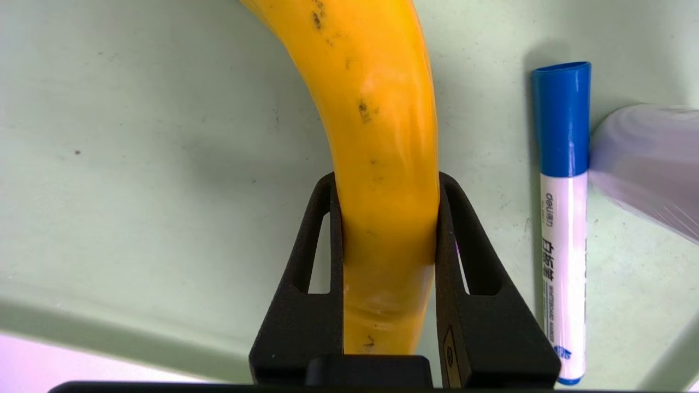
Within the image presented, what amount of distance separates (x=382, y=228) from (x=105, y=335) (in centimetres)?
15.0

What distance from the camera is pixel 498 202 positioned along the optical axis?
14.5cm

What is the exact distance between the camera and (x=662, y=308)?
16.6cm

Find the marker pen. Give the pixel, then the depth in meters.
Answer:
(562,218), 0.132 meters

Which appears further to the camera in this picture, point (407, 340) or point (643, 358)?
point (643, 358)

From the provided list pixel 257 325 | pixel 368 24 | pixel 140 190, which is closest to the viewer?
pixel 368 24

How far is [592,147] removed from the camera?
12.7 centimetres

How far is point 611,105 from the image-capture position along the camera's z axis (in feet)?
0.434

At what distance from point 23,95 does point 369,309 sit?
14.6cm

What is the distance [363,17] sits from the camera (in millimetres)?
78

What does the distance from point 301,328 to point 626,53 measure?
0.475 feet

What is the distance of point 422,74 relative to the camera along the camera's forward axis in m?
0.087

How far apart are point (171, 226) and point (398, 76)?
11.5 cm

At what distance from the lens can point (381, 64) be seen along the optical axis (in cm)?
8.2

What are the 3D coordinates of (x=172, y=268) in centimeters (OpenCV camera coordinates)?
(-7.9, 3.0, 15.5)

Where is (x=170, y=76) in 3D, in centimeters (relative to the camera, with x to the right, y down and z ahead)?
(-6.5, -4.4, 12.7)

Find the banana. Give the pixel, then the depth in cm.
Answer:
(377, 136), 8.8 cm

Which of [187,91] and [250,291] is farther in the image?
[250,291]

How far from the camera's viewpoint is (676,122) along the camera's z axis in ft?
0.344
